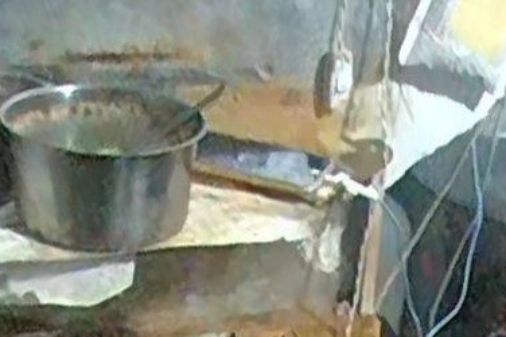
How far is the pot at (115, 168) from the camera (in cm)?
75.5
